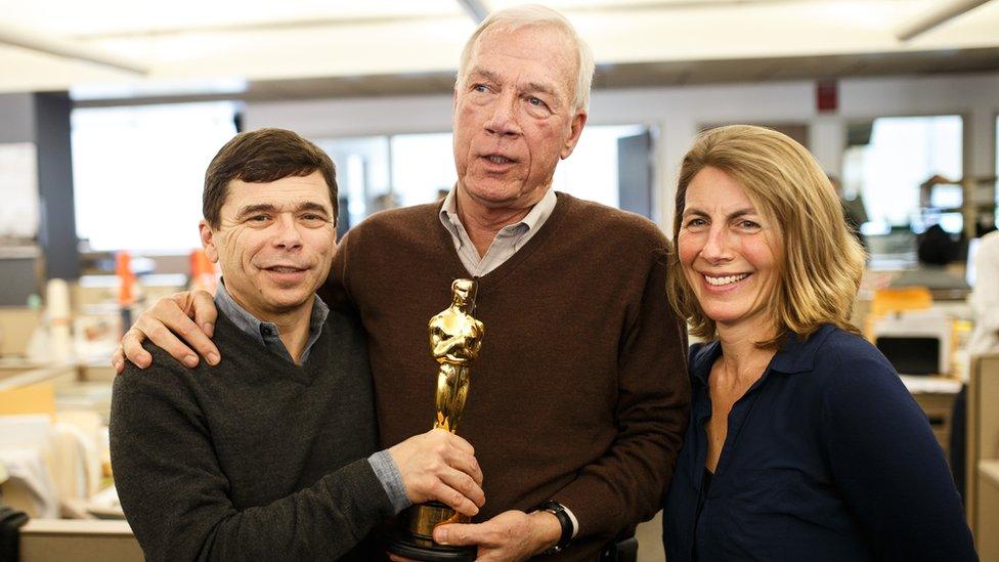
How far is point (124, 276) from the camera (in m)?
4.93
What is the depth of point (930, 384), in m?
3.72
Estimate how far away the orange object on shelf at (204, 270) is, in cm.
522.9
